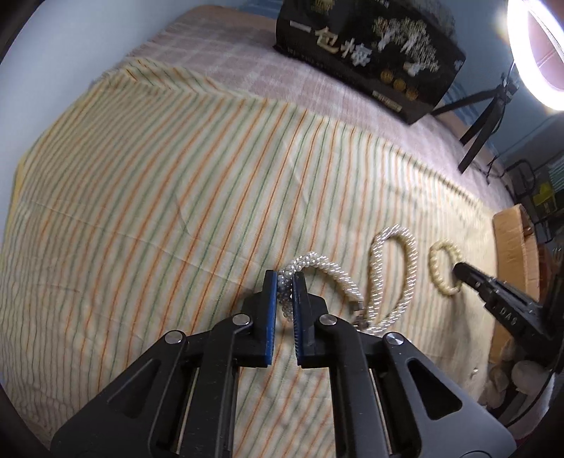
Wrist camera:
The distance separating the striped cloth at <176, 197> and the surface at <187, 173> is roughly 19 millimeters.
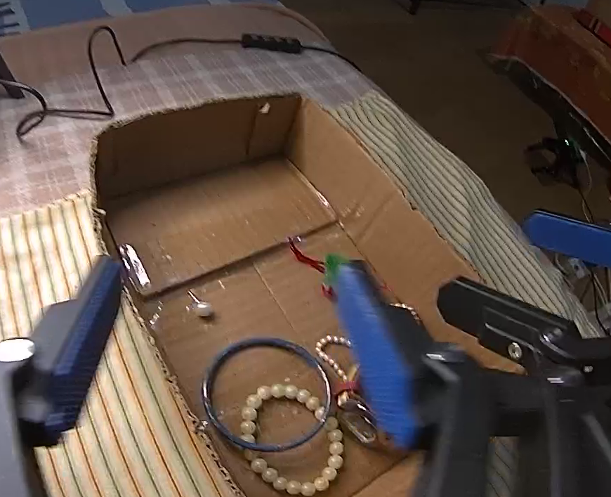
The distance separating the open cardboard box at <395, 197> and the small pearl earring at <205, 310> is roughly 140 millimeters.
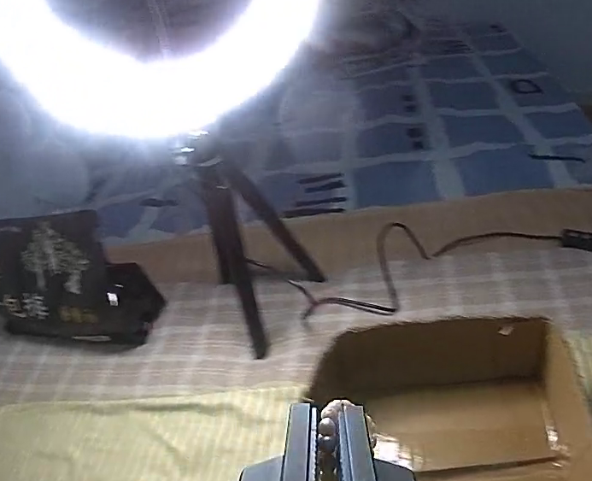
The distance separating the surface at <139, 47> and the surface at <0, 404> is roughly 391 millimeters.
